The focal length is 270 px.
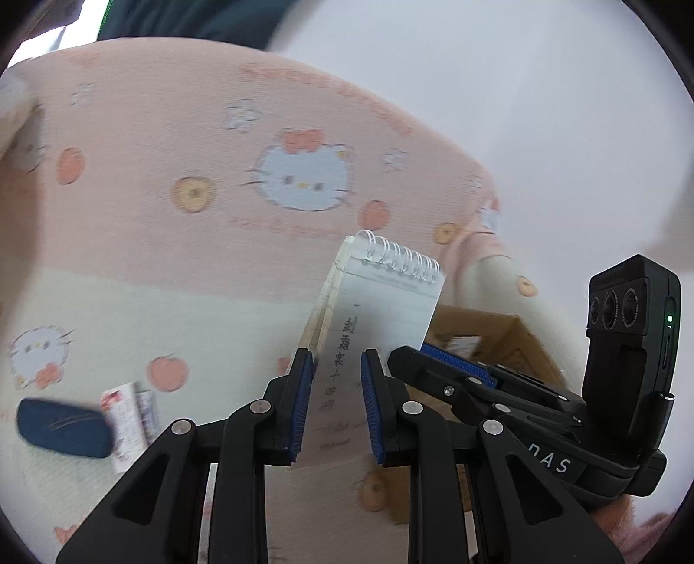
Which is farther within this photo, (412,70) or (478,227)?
(478,227)

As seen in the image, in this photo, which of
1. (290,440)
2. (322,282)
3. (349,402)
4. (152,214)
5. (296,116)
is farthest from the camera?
(322,282)

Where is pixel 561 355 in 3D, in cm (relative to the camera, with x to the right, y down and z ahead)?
(41.3, 12.6, 36.5)

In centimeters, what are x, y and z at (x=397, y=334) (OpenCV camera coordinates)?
(3.0, 2.5, 14.1)

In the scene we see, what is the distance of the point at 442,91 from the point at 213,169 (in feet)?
1.80

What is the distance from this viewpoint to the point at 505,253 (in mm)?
551

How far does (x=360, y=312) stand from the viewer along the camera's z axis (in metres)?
0.13

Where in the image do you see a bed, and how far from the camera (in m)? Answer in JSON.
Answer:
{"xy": [143, 208], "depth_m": 0.309}

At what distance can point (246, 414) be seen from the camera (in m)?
0.07

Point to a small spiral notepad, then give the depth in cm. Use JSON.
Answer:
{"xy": [381, 300], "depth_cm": 13.5}

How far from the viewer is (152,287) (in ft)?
1.19

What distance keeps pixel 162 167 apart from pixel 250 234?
0.19 m

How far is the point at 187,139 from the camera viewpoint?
1.010ft

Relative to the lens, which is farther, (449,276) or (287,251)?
(449,276)

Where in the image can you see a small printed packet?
(128, 416)

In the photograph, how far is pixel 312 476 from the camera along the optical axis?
27.7cm

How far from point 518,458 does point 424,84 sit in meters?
0.67

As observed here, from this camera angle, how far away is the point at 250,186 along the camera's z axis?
0.40 m

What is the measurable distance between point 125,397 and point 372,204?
0.54 metres

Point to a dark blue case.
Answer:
(65, 427)

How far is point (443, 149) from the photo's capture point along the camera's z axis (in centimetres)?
53.1
